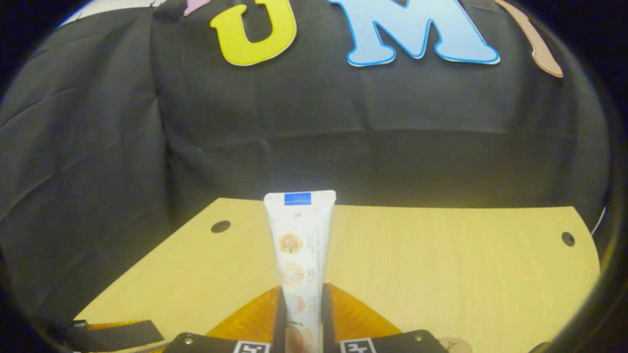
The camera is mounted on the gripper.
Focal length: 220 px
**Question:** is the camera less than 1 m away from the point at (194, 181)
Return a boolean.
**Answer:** true

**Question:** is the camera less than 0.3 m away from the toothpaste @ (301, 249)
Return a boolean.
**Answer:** true

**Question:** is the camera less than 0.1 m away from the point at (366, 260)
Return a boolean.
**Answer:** false

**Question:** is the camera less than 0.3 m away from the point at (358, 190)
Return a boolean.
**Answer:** false

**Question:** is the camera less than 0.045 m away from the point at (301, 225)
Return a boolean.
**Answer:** false

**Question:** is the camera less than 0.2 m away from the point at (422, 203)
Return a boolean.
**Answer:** false

